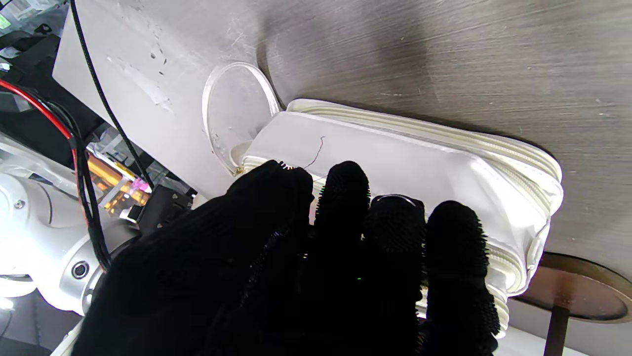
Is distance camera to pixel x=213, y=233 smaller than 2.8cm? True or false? False
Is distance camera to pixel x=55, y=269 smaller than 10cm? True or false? False
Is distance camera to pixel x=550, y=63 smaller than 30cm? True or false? True
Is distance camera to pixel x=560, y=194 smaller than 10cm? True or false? False
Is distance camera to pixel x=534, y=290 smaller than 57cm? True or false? True
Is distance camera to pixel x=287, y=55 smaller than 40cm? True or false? True
